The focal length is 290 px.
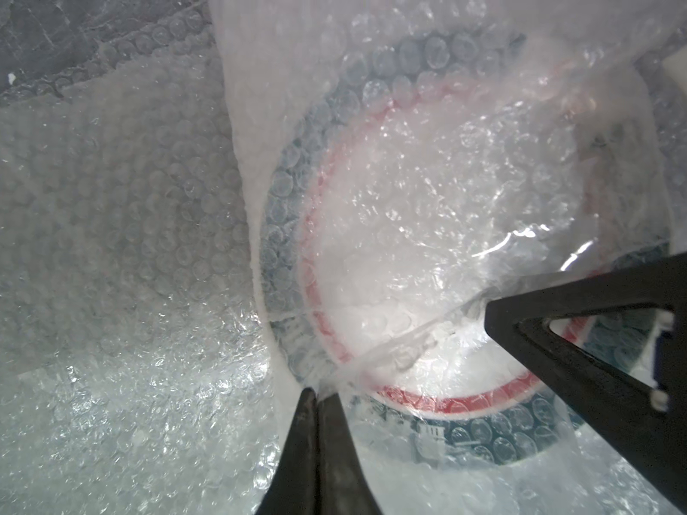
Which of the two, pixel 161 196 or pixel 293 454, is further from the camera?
pixel 161 196

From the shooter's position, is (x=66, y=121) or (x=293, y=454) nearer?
(x=293, y=454)

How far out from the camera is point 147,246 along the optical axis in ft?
0.494

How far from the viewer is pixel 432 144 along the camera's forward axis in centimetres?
12.7

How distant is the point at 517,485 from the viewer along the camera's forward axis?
15.4 centimetres

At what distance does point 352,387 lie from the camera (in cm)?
15.4

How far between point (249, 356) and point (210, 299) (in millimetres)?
37

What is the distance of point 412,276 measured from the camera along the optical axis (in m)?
0.140

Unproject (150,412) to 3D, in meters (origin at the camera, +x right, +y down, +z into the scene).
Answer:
(-0.109, 0.082, 0.155)

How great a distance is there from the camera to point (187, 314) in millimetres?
154

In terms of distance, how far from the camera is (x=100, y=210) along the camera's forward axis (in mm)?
148

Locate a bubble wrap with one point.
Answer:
[246, 134]

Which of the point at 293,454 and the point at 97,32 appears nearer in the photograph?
the point at 293,454

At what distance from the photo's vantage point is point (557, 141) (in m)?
0.128

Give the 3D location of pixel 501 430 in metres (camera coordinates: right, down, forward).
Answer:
(0.078, 0.081, 0.153)

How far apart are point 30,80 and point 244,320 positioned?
0.177 metres

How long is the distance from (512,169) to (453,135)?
0.029 metres
